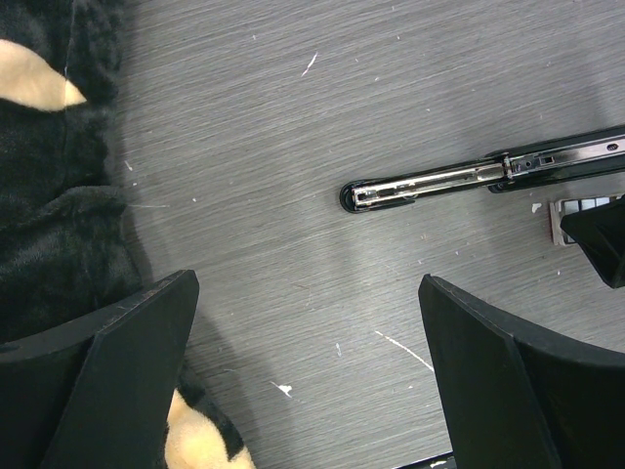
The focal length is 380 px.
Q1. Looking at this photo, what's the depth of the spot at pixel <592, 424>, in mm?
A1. Looks like 60 millimetres.

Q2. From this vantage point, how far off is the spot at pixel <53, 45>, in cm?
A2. Maybe 26.4 centimetres.

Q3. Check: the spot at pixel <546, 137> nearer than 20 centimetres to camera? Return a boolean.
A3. false

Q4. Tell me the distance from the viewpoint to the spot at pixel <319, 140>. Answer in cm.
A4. Close to 34.4 centimetres.

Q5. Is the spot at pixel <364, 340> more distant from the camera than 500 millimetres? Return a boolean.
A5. false

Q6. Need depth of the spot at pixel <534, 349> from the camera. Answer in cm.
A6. That's 7.5 centimetres.

